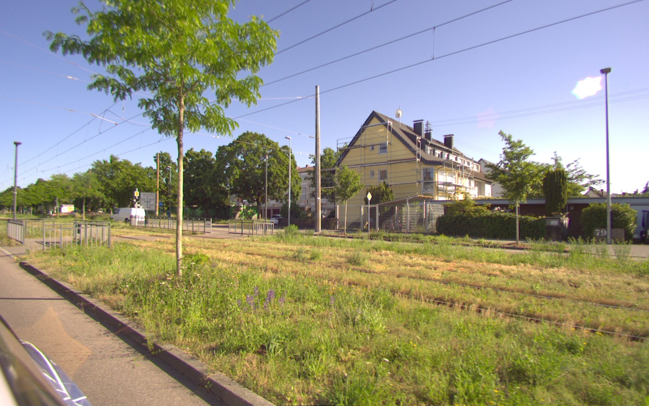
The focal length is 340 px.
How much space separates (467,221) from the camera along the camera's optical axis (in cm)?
2156

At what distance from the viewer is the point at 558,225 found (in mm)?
18604

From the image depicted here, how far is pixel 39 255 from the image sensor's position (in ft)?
31.6

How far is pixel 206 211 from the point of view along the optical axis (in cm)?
5240

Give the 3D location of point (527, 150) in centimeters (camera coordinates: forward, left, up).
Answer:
(1631, -1007, 244)

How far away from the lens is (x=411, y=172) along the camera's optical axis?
32264mm

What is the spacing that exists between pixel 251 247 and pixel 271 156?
138ft

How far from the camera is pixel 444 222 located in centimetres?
2257

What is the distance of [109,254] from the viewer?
944cm

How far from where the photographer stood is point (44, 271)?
7.36m

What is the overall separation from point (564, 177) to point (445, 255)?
17.1 meters

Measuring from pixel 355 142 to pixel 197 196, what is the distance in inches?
974

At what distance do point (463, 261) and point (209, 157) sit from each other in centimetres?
4990

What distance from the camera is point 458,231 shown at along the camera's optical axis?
72.2ft

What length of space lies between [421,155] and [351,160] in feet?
26.9

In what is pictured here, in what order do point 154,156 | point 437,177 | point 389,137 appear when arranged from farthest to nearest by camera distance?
point 154,156
point 389,137
point 437,177

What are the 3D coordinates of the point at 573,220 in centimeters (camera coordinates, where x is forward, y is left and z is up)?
(2325, -1749, -124)

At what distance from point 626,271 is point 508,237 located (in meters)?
13.3

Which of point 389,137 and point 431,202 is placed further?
point 389,137

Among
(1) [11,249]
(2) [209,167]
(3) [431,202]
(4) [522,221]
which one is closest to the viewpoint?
(1) [11,249]

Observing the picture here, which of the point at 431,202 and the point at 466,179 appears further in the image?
the point at 466,179

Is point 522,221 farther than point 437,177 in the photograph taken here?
No

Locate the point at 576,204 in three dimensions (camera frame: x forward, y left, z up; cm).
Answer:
(2319, -1767, -18)
